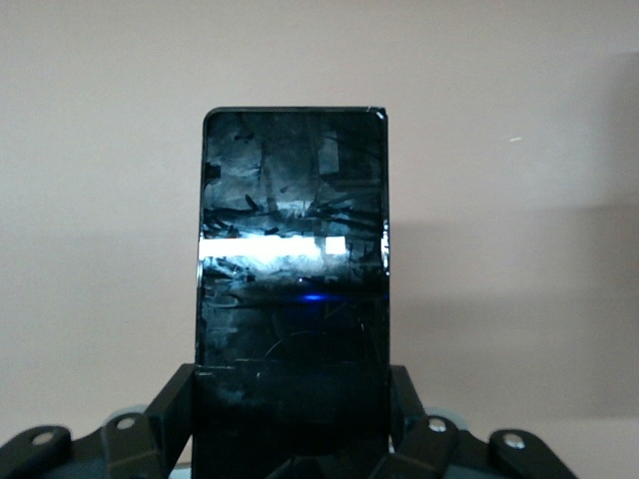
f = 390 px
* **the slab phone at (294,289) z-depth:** 5.5 in
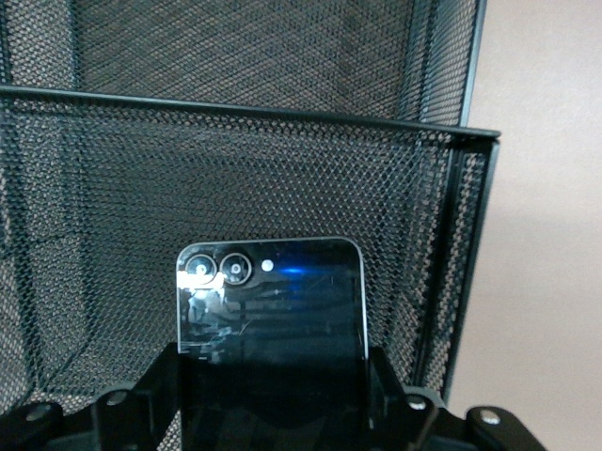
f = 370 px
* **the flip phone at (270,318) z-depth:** 5.7 in
